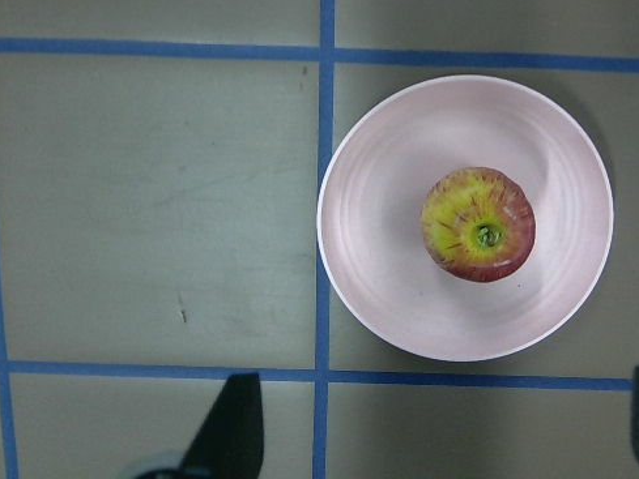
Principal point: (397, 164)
Report x, y, z in meters for the apple, relative to the camera, with axes x forward, y left, z up.
=> (0.361, -0.048, -0.031)
